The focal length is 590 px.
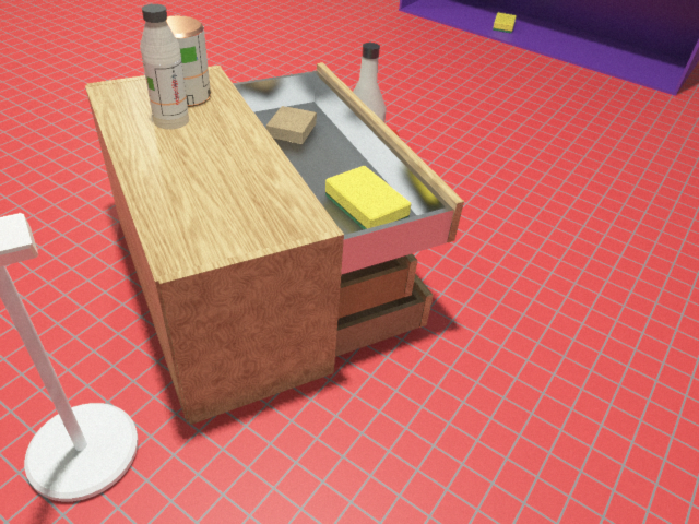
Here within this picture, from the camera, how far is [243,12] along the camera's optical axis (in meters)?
1.89

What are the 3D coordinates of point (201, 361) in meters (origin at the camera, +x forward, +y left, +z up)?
(0.715, 0.180, -0.121)

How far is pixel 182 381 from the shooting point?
0.72 meters

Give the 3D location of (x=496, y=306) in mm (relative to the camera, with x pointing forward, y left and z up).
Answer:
(986, -246, -74)

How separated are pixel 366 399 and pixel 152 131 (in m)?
0.48

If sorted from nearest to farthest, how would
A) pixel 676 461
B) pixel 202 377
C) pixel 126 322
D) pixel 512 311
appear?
pixel 202 377
pixel 676 461
pixel 126 322
pixel 512 311

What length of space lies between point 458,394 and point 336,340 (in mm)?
192

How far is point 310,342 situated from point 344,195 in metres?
0.21

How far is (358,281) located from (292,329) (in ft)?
0.36

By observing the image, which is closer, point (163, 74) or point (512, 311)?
point (163, 74)

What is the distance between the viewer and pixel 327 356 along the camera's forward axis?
82.8 cm

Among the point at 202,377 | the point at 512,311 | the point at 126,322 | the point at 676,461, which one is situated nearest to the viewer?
the point at 202,377

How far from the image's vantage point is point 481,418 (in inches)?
32.34

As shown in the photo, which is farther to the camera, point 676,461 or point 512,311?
point 512,311

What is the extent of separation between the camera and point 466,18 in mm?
1958

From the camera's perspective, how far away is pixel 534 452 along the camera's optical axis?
78.8 centimetres

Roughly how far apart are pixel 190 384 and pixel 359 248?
0.27m

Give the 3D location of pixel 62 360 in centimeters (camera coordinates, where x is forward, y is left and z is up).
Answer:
(84.9, 41.3, -14.2)

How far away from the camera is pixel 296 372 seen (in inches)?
32.27

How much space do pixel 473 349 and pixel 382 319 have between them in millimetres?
159

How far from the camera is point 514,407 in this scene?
33.01 inches

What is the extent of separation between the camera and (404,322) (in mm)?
897
